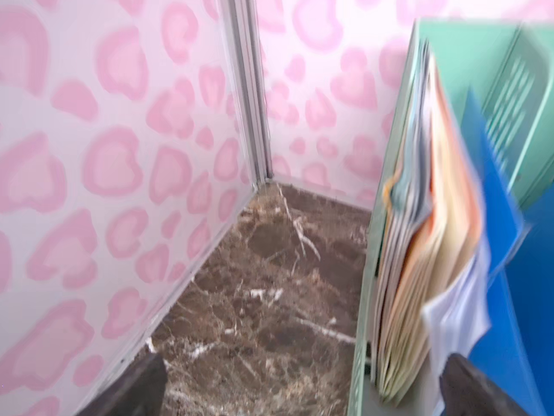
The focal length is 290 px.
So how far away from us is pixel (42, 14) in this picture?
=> The camera is 24.4 centimeters from pixel (42, 14).
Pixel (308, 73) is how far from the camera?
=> 39.9 centimeters from the camera.
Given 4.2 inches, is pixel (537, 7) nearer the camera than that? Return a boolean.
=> false
